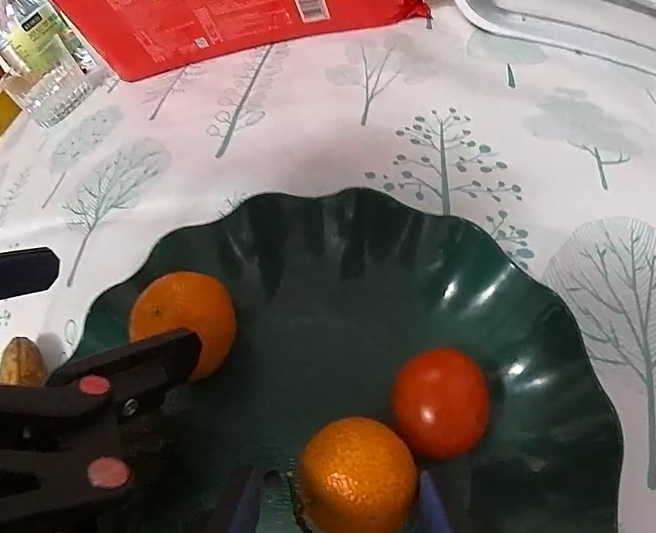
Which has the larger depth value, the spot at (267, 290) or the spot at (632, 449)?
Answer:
Comparing how far the spot at (267, 290) and the spot at (632, 449) are from the camera, the farther is the spot at (267, 290).
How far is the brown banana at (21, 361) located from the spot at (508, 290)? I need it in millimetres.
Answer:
Straight-line distance, the brown banana at (21, 361) to the spot at (508, 290): 242 millimetres.
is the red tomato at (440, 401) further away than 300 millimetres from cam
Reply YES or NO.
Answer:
NO.
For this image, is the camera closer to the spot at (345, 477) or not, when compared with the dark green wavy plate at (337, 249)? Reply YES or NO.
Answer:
YES.
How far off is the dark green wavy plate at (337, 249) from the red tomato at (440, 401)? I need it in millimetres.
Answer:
The red tomato at (440, 401) and the dark green wavy plate at (337, 249) are 80 millimetres apart.
